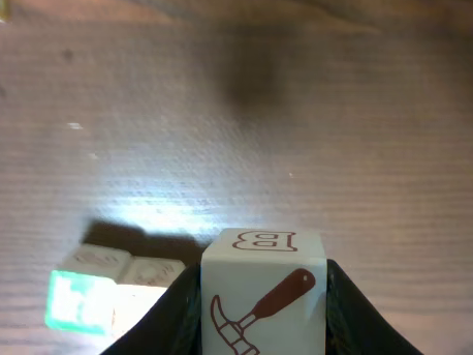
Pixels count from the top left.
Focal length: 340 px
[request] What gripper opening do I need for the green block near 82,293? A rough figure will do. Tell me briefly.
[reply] Maybe 30 millimetres.
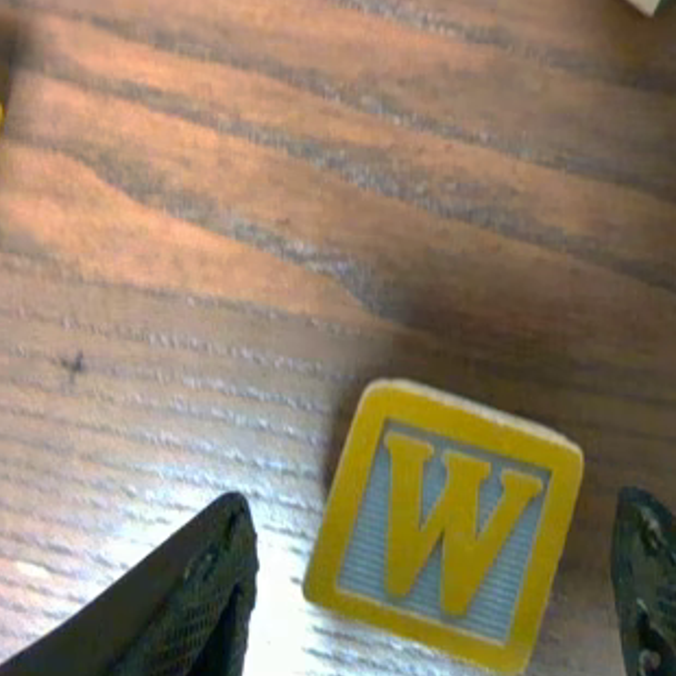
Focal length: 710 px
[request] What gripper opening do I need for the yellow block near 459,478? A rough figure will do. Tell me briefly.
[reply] Maybe 29 millimetres.
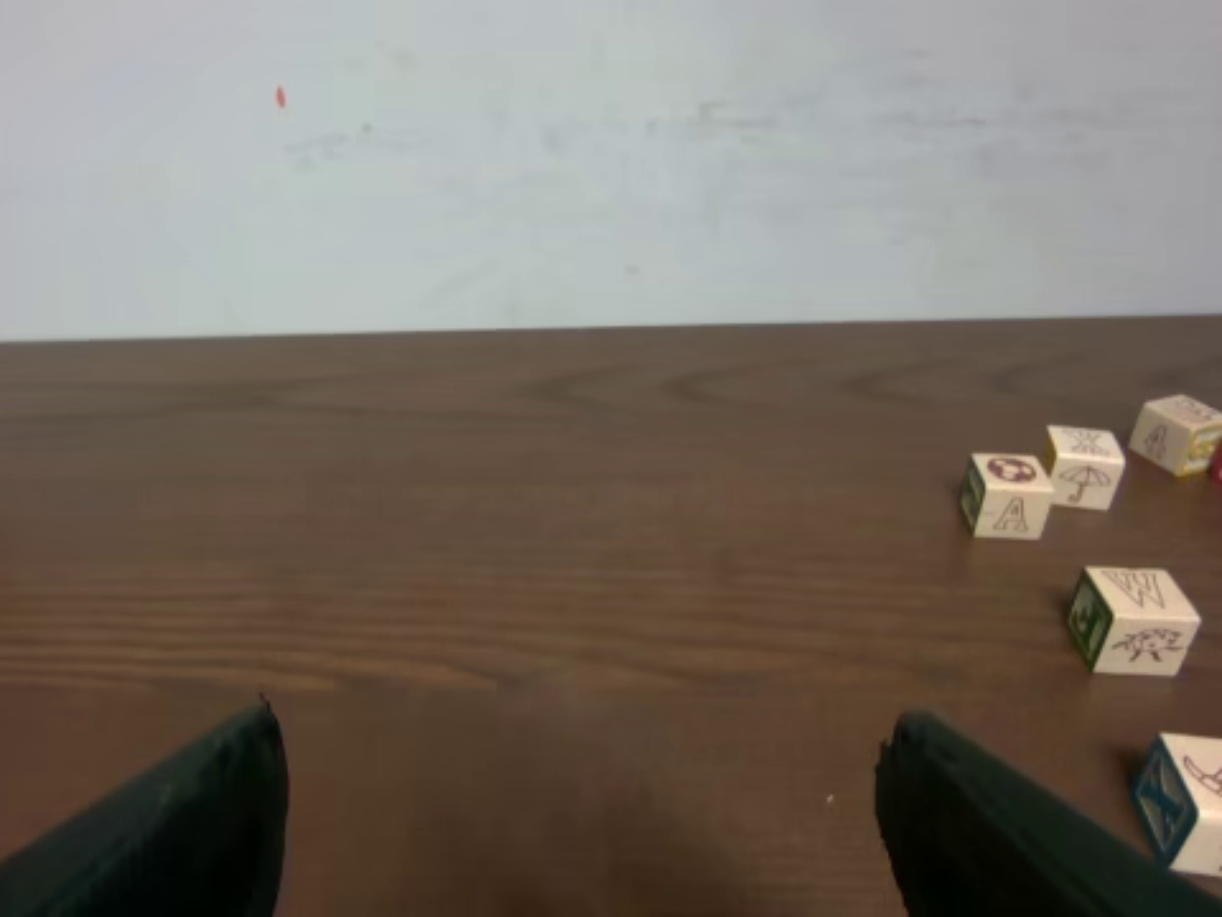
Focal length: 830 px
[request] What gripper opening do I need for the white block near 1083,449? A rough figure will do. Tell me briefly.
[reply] Maybe 33 millimetres.
